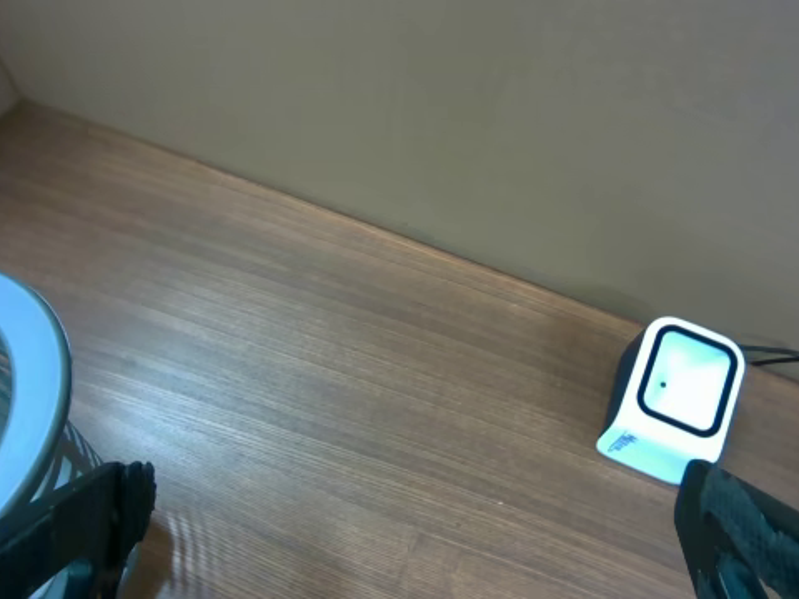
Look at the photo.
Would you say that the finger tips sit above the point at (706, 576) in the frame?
yes
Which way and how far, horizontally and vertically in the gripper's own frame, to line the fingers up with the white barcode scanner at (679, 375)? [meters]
right: 0.234 meters, then down: 0.190 meters
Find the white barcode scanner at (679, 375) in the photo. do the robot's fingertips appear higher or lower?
lower
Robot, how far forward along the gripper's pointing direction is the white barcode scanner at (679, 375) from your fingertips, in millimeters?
318 millimeters
